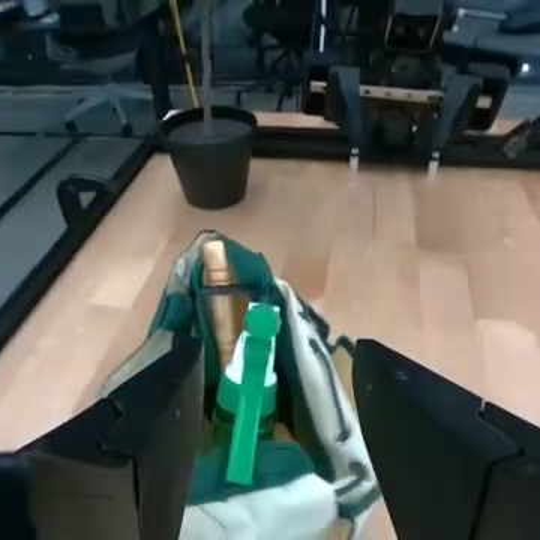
How far across, left or right, is the wooden handle located at (216, 278) from the jaws? Say it as you would aloud.
=> left: two centimetres
In the direction the gripper is pointing, how far off is the wooden handle located at (216, 278)? Say it as you would aloud.
=> nineteen centimetres
